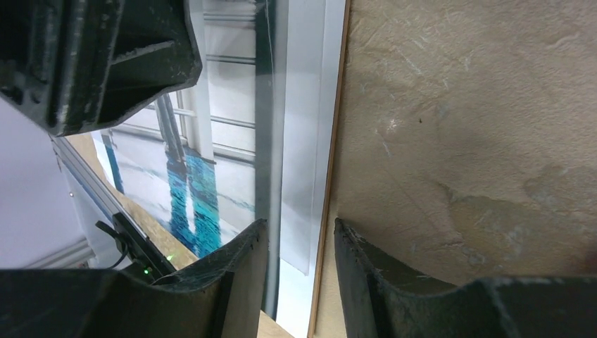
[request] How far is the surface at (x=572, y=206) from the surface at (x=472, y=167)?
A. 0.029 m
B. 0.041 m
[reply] A
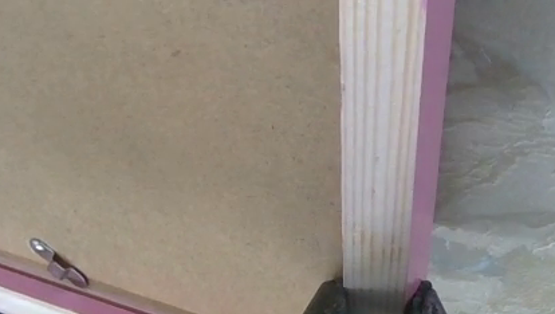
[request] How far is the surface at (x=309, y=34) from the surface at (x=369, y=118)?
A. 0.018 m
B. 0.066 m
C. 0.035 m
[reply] C
